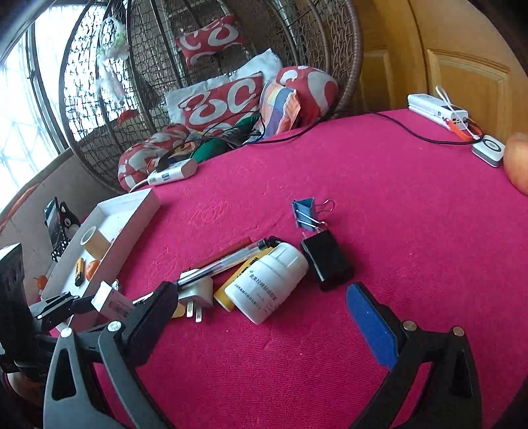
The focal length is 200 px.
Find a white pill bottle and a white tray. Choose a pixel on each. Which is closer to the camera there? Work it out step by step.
White pill bottle: at (268, 282), depth ≈ 13.3 cm
White tray: at (127, 210), depth ≈ 39.6 cm
Compare the depths: 13.3 < 39.6
Closer: white pill bottle
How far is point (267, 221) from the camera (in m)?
0.228
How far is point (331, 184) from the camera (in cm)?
23.5
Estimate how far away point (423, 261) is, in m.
0.126
